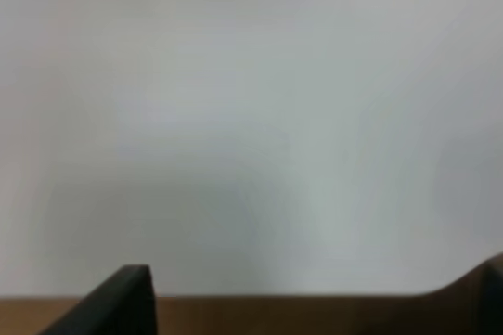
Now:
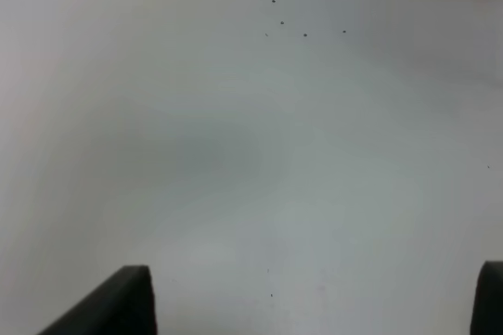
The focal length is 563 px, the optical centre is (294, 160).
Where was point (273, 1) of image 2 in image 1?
out of view
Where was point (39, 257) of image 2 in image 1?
out of view
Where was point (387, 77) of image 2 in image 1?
out of view
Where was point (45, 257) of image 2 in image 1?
out of view
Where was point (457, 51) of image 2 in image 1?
out of view
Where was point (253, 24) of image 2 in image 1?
out of view
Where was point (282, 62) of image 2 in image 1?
out of view
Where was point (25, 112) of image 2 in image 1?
out of view
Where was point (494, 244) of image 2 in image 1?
out of view
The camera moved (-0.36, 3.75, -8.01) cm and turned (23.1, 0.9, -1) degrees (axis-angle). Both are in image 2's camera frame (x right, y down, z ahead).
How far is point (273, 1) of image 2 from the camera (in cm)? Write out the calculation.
Same point in image 1: out of view, so can't triangulate
Depth ~ 37.1 cm
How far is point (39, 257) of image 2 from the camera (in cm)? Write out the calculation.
Same point in image 1: out of view, so can't triangulate
Depth ~ 31.0 cm
